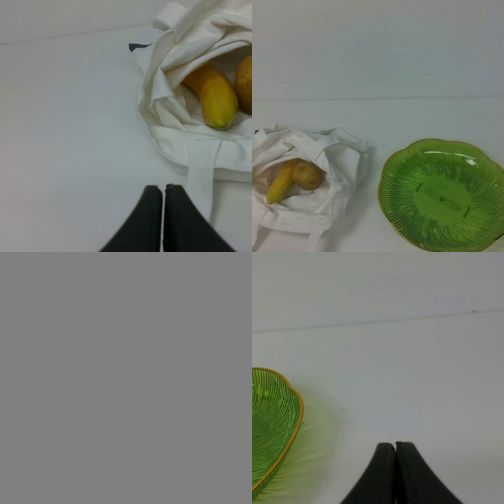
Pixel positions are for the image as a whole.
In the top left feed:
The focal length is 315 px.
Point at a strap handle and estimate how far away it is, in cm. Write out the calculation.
Location: (202, 171)
Endpoints: (186, 176), (213, 180)
Apparent size = √((213 − 186)² + (180 − 176)²) = 27 px
Real size ≈ 2.3 cm
Distance = focal length × real size ÷ apparent size = 315 × 2.3 ÷ 27 = 26.8 cm
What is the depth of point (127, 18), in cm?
61.3
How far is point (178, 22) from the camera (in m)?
0.32
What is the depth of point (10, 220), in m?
0.32
